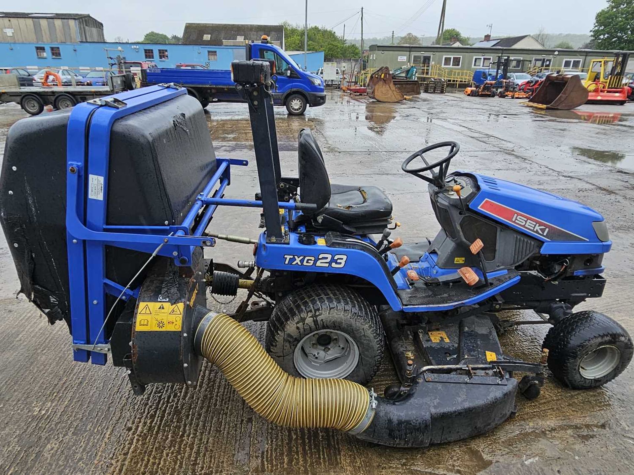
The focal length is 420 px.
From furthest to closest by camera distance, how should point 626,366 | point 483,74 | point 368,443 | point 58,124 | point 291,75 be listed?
1. point 483,74
2. point 291,75
3. point 626,366
4. point 368,443
5. point 58,124

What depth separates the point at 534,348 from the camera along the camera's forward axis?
3014mm

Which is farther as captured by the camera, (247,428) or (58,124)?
(247,428)

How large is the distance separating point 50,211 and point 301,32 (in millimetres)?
70489

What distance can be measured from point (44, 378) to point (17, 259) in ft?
3.30

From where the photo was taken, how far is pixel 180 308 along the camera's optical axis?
6.48 feet

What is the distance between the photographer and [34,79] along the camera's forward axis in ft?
57.7

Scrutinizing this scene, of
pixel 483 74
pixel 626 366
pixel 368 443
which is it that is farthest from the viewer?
pixel 483 74

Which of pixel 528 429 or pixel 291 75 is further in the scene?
pixel 291 75

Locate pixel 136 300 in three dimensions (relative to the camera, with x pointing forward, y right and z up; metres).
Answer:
(2.08, -0.90, -0.31)

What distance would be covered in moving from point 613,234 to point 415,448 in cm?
421

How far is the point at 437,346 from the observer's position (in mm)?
2596

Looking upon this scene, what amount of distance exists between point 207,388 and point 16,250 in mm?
1303

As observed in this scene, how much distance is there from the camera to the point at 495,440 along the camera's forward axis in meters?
2.21

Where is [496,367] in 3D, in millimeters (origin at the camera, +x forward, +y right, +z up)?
(2305, 996, -722)

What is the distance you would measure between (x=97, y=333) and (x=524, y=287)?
251 centimetres

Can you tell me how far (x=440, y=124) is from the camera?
13.0 meters

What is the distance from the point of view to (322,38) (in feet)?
209

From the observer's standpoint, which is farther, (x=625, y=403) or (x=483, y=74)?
(x=483, y=74)

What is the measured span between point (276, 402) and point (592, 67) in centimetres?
2403

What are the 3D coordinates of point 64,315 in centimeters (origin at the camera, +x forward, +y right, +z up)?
(216, -131, -41)

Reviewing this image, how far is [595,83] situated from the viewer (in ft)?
63.6

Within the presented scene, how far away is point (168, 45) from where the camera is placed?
109 feet
